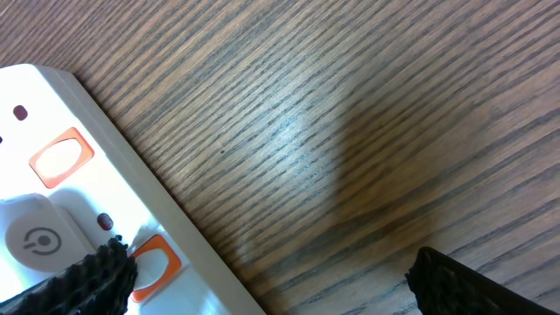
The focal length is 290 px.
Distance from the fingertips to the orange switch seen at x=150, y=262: fifty millimetres.
